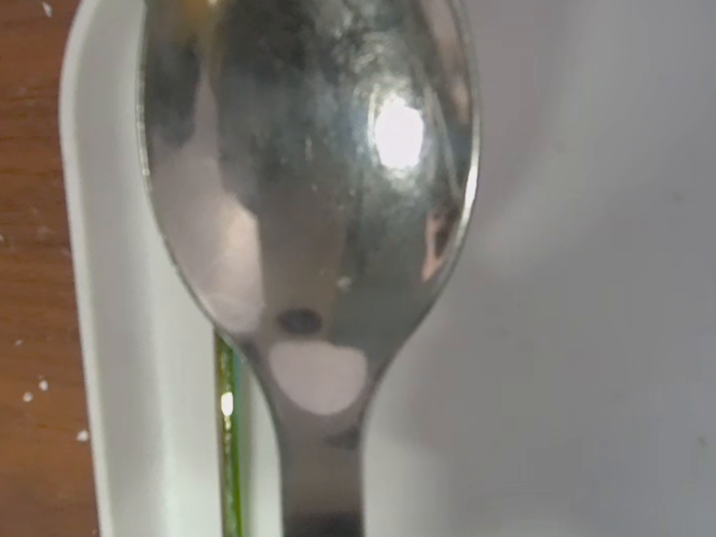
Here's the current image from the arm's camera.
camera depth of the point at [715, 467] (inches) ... 4.4
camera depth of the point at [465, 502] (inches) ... 4.9
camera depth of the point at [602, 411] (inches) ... 4.5
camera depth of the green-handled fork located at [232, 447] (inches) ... 5.2
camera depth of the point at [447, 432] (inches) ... 4.8
